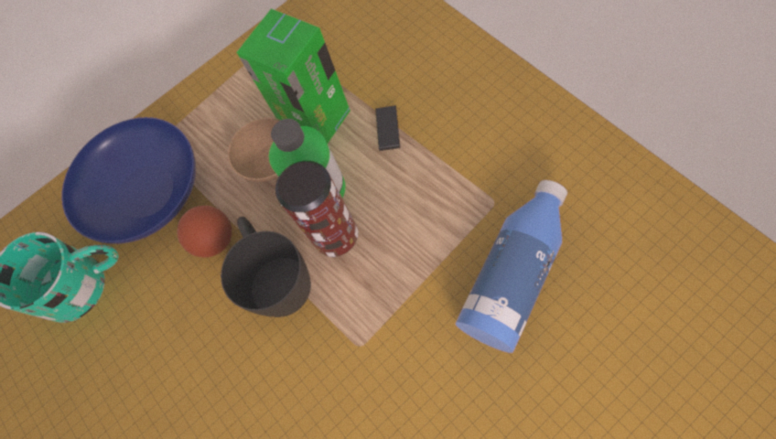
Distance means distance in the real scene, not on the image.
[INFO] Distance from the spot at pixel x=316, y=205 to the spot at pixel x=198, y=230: 0.169 m
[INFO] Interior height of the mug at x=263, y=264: 0.063 m
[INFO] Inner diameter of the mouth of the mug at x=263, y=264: 0.081 m
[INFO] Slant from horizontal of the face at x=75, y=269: 89°
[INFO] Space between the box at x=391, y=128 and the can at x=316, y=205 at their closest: 0.090 m
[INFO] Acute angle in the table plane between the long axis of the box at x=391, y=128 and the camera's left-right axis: 86°
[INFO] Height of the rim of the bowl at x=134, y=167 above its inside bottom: 0.039 m
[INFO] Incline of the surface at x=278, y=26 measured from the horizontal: 0°
